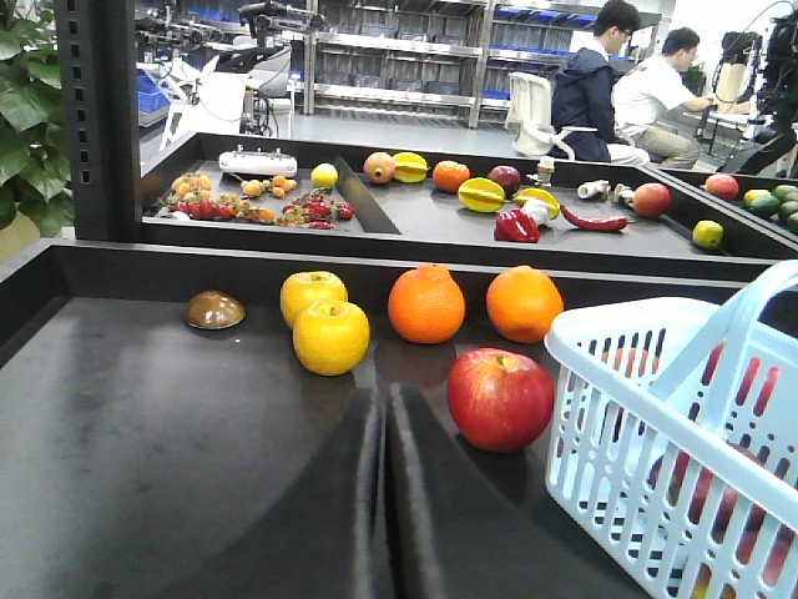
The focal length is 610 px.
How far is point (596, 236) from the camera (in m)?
1.278
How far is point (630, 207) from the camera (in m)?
1.529
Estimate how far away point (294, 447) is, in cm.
55.5
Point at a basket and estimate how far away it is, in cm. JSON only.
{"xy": [671, 379], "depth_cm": 39.0}
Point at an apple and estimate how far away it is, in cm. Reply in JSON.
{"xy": [500, 392], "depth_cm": 53.9}
